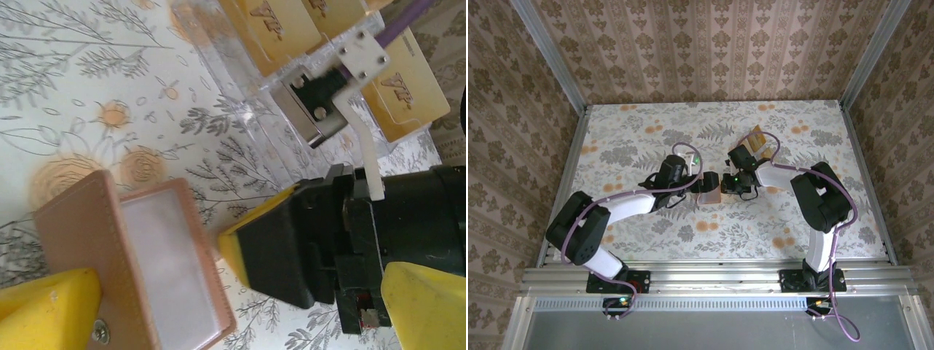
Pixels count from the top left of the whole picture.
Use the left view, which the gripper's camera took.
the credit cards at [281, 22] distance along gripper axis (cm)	18.8
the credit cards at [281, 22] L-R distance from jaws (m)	0.034 to the right
